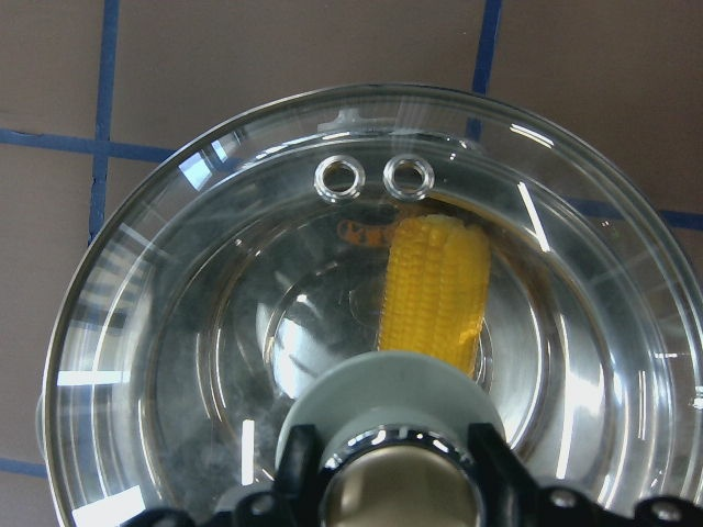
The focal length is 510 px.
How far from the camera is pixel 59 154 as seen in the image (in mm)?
340

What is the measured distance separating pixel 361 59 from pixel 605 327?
0.215m

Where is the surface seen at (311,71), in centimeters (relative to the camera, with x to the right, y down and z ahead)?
(-3.0, -12.0, 32.2)

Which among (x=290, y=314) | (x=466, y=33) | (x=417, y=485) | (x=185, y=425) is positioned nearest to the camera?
(x=417, y=485)

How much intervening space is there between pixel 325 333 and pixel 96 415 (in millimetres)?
118

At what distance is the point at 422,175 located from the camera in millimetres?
207

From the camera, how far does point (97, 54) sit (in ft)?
1.082

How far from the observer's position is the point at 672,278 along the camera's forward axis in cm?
18.9

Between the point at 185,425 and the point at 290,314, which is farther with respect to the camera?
the point at 290,314

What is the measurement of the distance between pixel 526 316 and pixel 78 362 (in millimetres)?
192

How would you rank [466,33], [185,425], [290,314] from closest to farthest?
[185,425] → [290,314] → [466,33]

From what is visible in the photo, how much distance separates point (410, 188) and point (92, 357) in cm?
14.2

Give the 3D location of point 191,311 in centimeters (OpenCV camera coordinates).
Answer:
(-7.3, 2.3, 22.3)

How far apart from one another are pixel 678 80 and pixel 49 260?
42.6 cm

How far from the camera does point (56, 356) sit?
184mm

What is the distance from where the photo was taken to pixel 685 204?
318 millimetres

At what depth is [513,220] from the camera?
0.688 feet

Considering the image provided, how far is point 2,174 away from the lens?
0.345m

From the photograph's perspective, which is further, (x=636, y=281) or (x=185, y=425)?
(x=185, y=425)

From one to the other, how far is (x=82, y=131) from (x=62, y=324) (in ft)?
0.665

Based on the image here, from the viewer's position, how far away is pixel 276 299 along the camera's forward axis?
0.261 meters

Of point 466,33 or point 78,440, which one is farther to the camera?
point 466,33

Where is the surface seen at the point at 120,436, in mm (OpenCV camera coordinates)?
(-96, 71, 204)
